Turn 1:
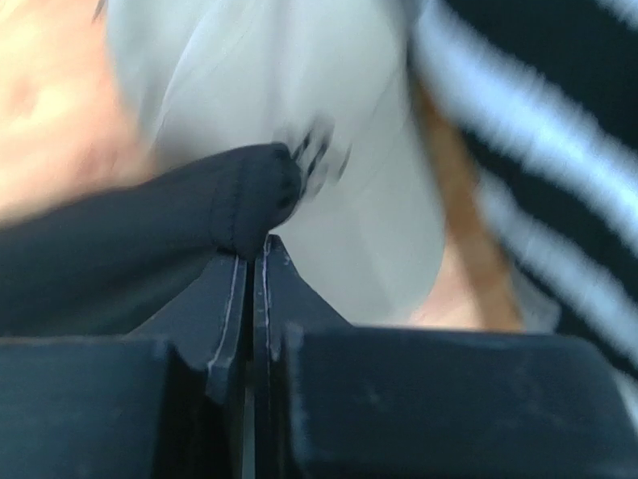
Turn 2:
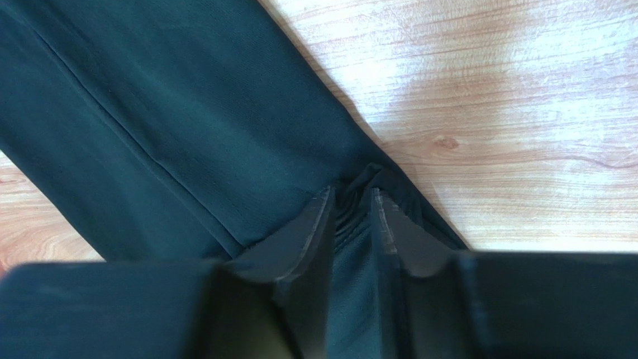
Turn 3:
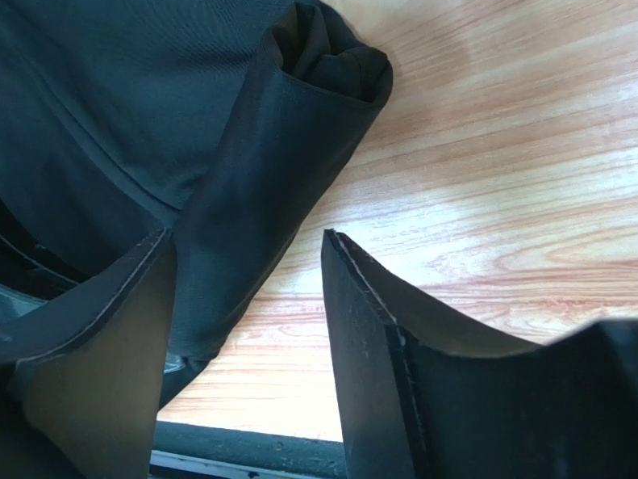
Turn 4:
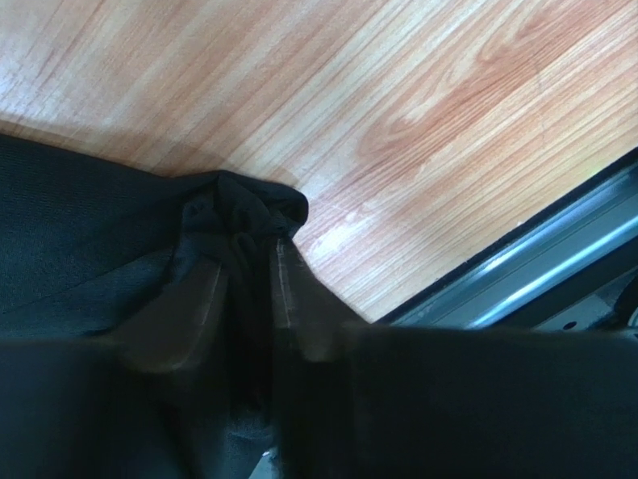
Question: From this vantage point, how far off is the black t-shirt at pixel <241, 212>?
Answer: The depth of the black t-shirt at pixel <241, 212> is 13.8 centimeters.

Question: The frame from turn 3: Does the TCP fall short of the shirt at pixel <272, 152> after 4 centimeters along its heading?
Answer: No.

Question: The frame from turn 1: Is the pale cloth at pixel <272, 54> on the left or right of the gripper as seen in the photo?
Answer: In the photo, the pale cloth at pixel <272, 54> is found to the right of the gripper.

